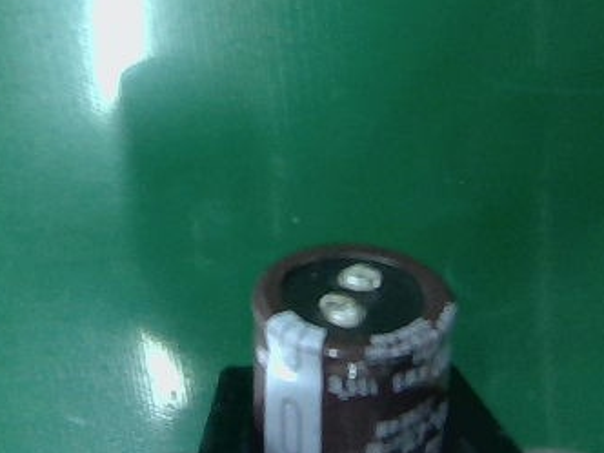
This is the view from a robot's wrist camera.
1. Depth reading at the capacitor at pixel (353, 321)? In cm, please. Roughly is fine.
12 centimetres
